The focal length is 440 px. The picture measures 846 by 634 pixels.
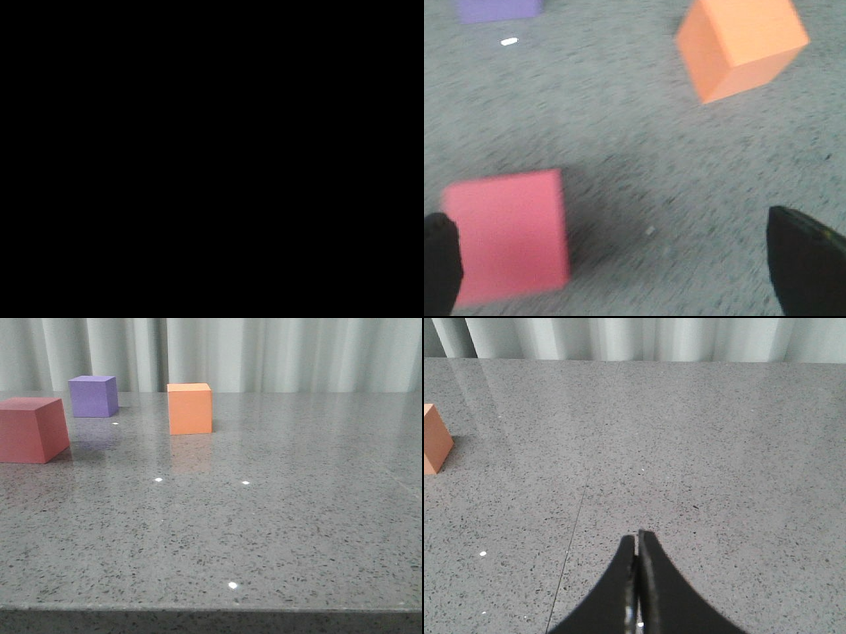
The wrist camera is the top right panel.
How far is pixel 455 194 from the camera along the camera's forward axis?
233 mm

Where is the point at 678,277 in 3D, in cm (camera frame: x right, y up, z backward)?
(2.9, -8.1, -30.1)

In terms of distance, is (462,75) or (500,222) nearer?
(500,222)

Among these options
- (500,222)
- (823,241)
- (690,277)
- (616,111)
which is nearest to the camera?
(823,241)

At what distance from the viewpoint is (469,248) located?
0.227 meters

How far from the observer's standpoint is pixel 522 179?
0.240 meters

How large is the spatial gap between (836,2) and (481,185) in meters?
0.341

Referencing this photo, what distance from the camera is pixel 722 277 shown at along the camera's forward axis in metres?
0.307

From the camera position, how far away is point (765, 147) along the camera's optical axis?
0.341 metres

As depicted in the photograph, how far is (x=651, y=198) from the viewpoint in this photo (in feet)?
1.029

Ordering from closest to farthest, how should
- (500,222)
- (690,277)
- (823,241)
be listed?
(823,241)
(500,222)
(690,277)

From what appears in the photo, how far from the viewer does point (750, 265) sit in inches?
12.29

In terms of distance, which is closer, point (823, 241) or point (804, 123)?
point (823, 241)

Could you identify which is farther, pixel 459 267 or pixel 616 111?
pixel 616 111

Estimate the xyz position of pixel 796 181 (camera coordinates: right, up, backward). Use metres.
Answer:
(0.120, -0.017, -0.337)

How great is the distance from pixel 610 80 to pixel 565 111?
0.143 ft

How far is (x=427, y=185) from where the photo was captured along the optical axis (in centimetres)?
28.9

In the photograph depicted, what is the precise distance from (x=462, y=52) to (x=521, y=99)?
58mm

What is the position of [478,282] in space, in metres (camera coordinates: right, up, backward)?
(-0.080, -0.063, -0.223)

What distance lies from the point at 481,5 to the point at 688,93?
168 mm

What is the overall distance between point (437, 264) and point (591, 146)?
0.759 ft

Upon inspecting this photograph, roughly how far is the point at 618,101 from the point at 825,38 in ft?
0.625

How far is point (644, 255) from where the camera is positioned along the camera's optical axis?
0.989ft
